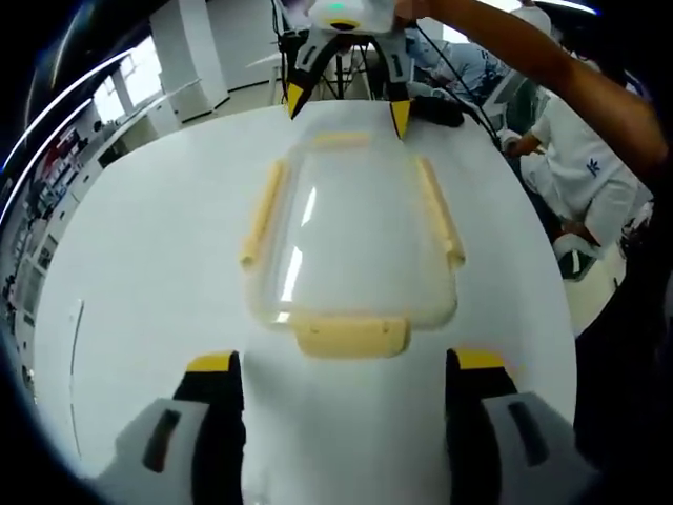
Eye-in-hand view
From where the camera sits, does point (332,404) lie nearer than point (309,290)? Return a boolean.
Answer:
true
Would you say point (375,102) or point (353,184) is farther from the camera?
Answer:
point (375,102)
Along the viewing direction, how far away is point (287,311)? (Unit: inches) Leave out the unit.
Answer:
5.4
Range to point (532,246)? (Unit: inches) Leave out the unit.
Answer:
6.0
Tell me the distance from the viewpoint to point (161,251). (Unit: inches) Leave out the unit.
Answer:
6.8
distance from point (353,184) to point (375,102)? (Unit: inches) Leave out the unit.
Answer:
9.7
